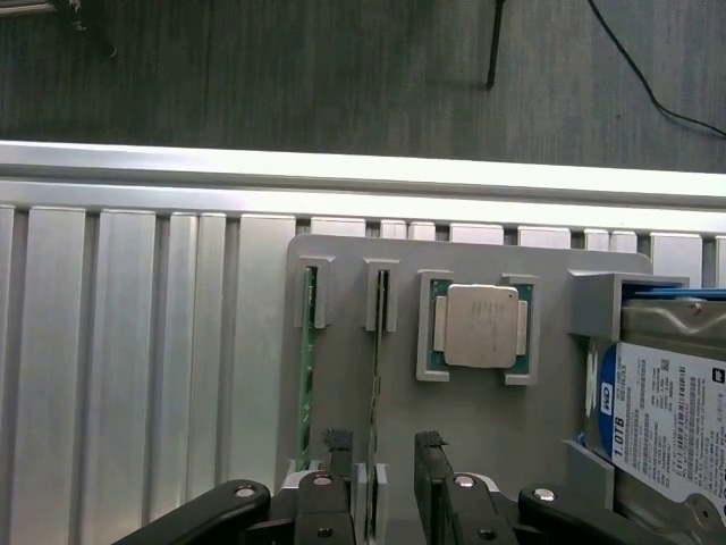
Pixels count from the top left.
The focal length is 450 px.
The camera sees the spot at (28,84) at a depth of 107.5 centimeters.
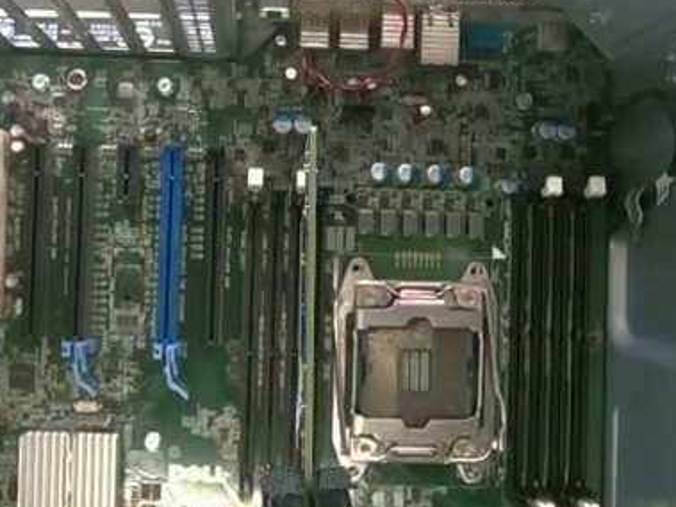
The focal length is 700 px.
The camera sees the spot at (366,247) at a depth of 33.3 centimeters.
